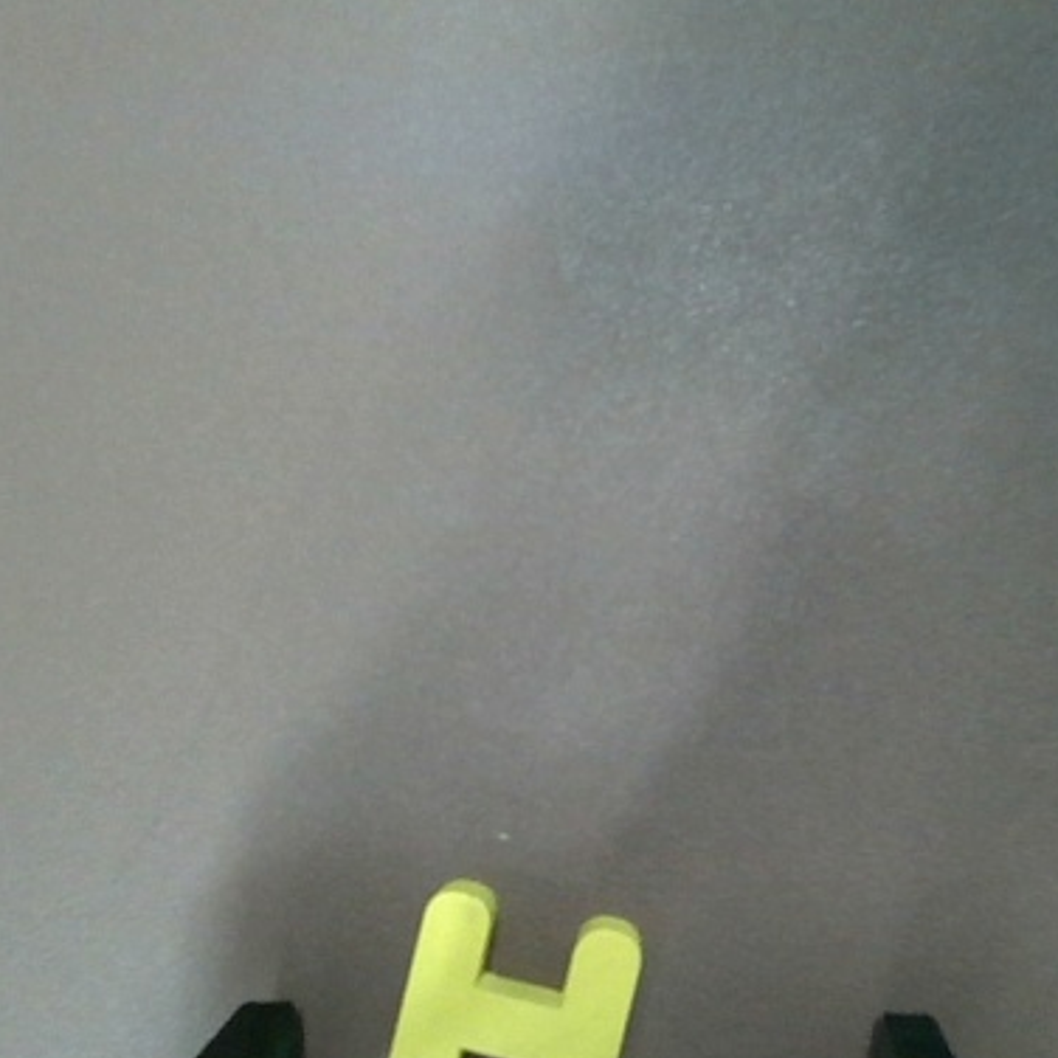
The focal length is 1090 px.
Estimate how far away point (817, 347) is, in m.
0.150
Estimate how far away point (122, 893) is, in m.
0.153
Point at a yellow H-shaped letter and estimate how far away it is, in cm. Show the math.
Pixel: (462, 1008)
Edges: (404, 996), (619, 1050)
Size in the image = sqrt((619 - 404)^2 + (1050 - 996)^2) = 222 px
Physical size: about 2.9 cm
Depth = focal length * physical size / size in the image = 1090 * 2.9 / 222 = 14.2 cm
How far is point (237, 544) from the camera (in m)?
0.153
